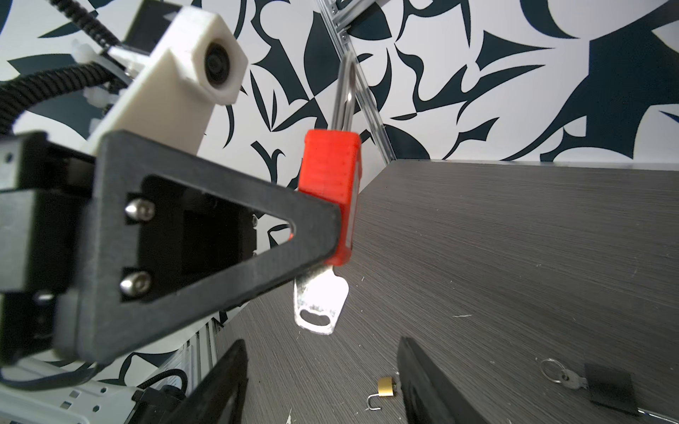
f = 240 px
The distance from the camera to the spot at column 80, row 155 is 8 cm.
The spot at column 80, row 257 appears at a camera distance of 7 cm.
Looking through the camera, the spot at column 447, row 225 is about 47 cm away.
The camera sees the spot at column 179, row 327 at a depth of 7 cm.
